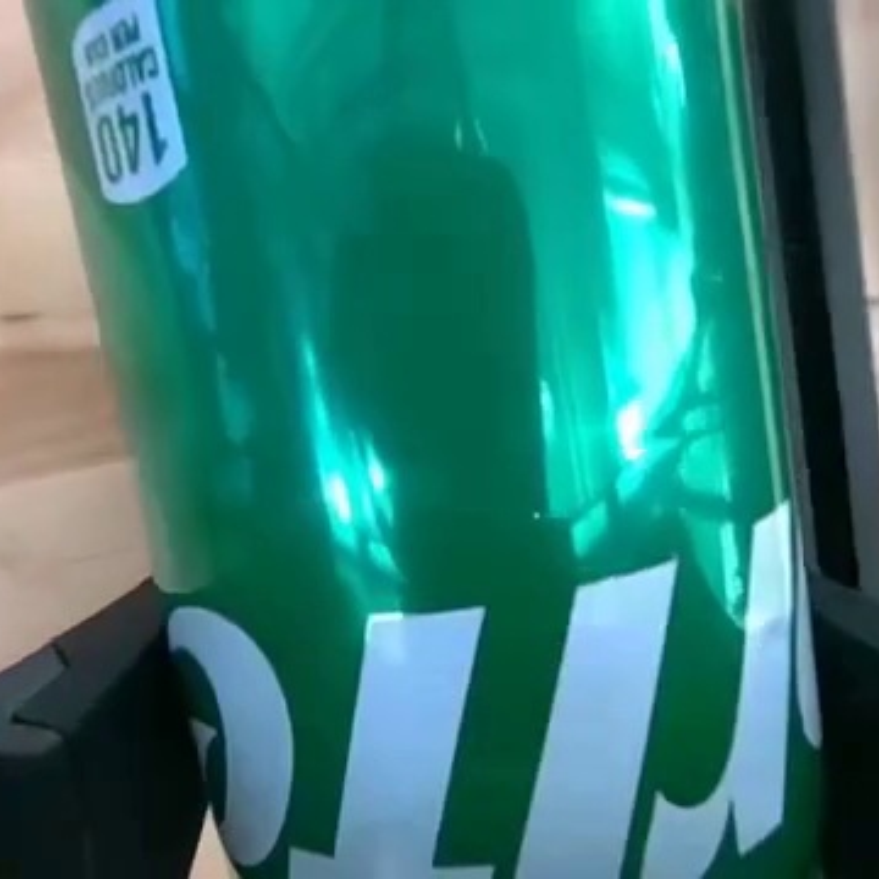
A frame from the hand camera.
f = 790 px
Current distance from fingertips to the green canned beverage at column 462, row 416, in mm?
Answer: 53
